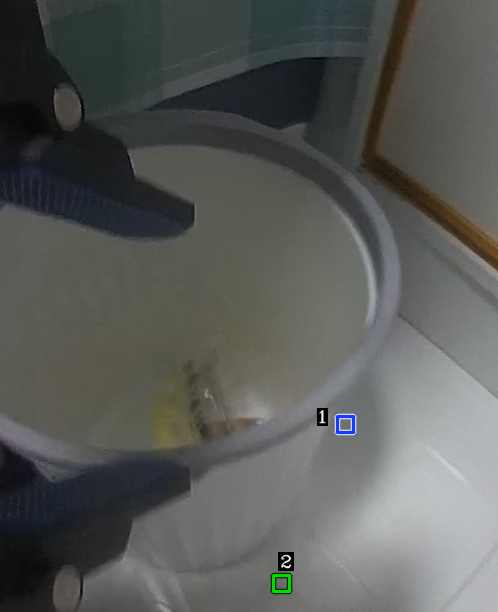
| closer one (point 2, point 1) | Point 2. |
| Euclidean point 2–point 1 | 12 centimeters. |
